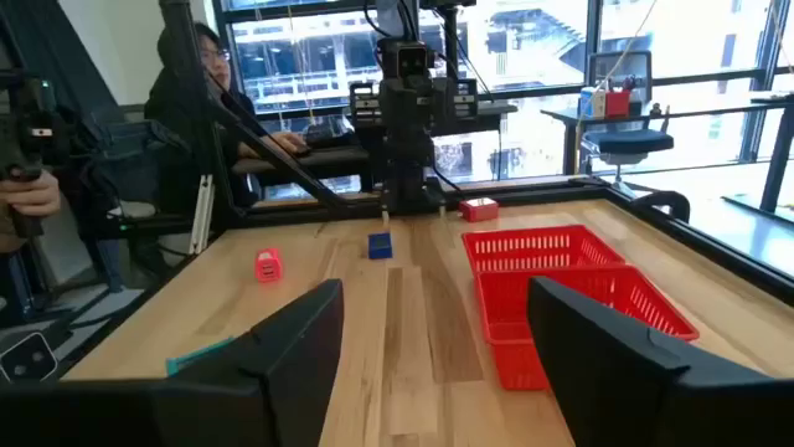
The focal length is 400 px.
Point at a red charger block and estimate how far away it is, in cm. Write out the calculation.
Location: (268, 262)
Endpoints: (263, 249), (270, 281)
Apparent size = sqrt((270 - 263)**2 + (281 - 249)**2) = 33 px
Real size ~ 4.4 cm
Depth = focal length * real size / apparent size = 400 * 4.4 / 33 = 53.3 cm
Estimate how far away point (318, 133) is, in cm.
124.2
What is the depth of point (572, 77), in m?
3.428
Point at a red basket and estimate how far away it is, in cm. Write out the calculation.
Location: (534, 248)
Endpoints: (468, 253), (605, 243)
Apparent size = sqrt((605 - 468)**2 + (253 - 243)**2) = 137 px
Real size ~ 15.8 cm
Depth = focal length * real size / apparent size = 400 * 15.8 / 137 = 46.1 cm
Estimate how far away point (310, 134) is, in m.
1.235
